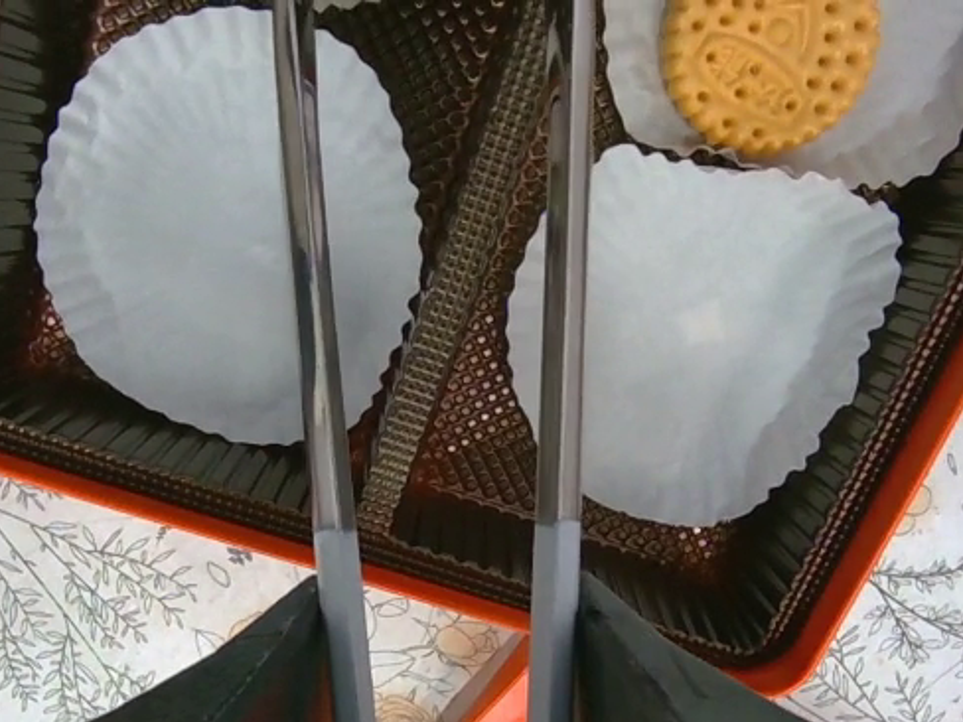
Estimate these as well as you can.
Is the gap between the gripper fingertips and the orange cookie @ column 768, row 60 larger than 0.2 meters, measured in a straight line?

nope

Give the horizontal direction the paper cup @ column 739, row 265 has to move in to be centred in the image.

left

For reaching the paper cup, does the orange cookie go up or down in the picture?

down

